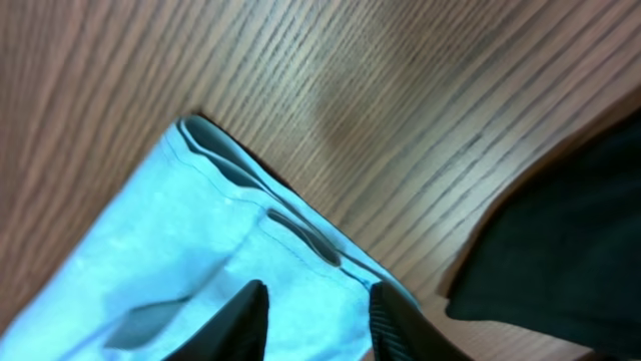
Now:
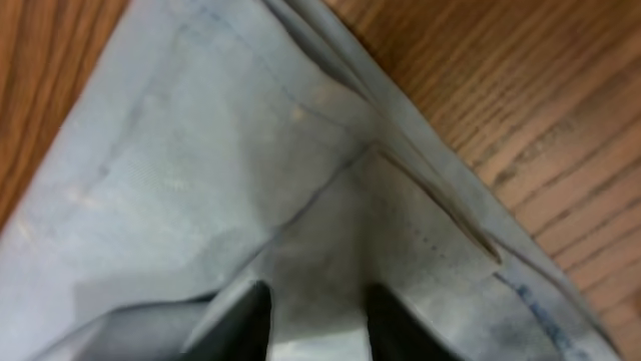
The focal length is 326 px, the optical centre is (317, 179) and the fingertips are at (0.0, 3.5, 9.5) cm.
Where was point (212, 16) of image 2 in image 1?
[183, 163]
